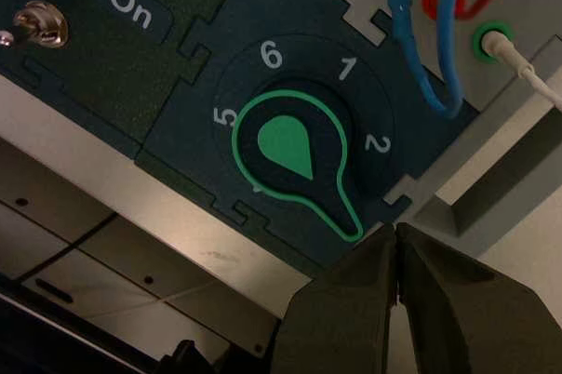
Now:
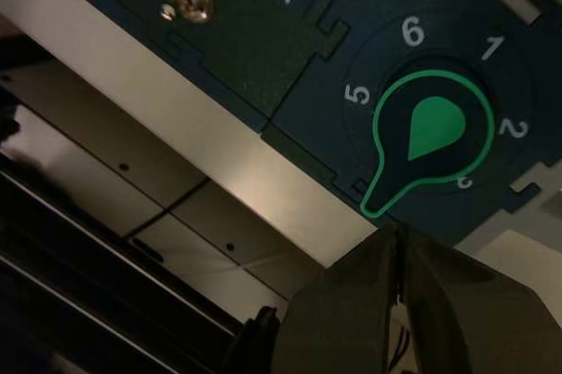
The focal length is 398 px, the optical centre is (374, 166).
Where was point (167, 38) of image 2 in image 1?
[22, 65]
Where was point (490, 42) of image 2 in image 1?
[345, 63]
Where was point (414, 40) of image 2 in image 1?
[274, 63]
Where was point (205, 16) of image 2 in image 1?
[59, 41]
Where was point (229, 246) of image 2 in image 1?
[147, 279]
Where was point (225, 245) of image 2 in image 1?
[143, 278]
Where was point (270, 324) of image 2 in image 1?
[185, 358]
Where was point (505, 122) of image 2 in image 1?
[369, 138]
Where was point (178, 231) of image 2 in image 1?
[88, 267]
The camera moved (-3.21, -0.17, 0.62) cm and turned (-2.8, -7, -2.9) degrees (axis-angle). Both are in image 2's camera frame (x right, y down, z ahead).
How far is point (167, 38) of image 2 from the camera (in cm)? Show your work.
Same point in image 1: (22, 65)
Lens distortion: small
Corrected for the turn = (22, 65) rotated by (2.8, 7, 2.9) degrees = (102, 39)
Disparity in x = 102 - 167 = -65 px
Pixels from centre = 102 - 374 = -272 px
Depth = (focal length · move right - pixels from centre · move ahead) / disparity = (398 · (-3.21) - (-272) · 0.62) / (-65) = (-1277.58 - (-168.64)) / (-65) = -1108.94 / (-65) = 17.1 cm
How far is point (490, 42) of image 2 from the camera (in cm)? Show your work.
Same point in image 1: (345, 63)
Lens distortion: small
Corrected for the turn = (345, 63) rotated by (2.8, 7, 2.9) degrees = (399, 42)
Disparity in x = 399 - 490 = -91 px
Pixels from centre = 399 - 374 = 25 px
Depth = (focal length · move right - pixels from centre · move ahead) / disparity = (398 · (-3.21) - 25 · 0.62) / (-91) = (-1277.58 - 15.5) / (-91) = -1293.08 / (-91) = 14.2 cm
